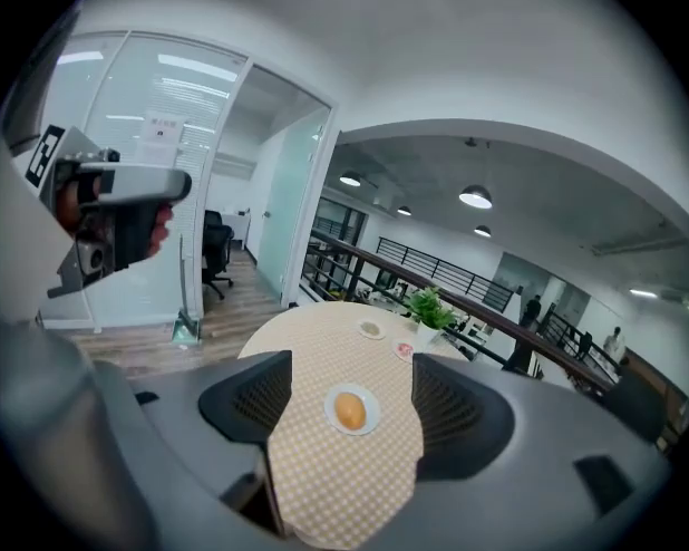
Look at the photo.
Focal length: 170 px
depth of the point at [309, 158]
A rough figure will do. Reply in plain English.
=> From where the picture was taken, the point at [309, 158] is about 1507 millimetres away.
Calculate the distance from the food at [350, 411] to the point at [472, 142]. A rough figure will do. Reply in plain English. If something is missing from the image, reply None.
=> The actual distance between the food at [350, 411] and the point at [472, 142] is close to 3039 millimetres.
